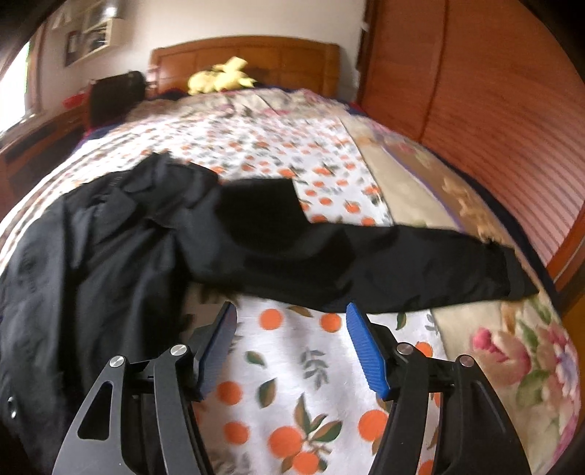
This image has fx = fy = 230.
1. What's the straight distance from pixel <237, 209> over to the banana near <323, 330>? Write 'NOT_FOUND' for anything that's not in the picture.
NOT_FOUND
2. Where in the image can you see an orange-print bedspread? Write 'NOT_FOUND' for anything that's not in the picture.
<311, 384>
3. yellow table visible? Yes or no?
no
